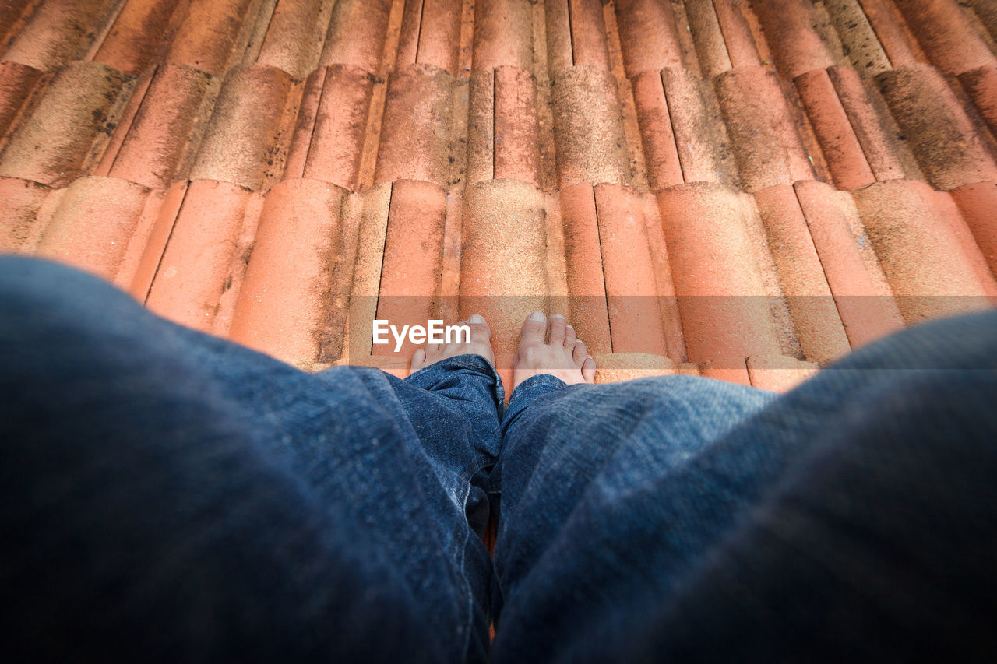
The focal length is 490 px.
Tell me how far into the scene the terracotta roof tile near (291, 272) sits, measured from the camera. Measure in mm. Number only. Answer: 602
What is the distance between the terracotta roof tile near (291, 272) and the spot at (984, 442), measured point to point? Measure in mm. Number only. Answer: 616
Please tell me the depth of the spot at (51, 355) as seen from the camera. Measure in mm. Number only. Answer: 203
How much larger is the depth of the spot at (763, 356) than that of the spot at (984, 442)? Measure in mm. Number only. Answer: 372
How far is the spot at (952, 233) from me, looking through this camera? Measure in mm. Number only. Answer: 602
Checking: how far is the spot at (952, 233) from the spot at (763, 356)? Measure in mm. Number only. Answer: 299
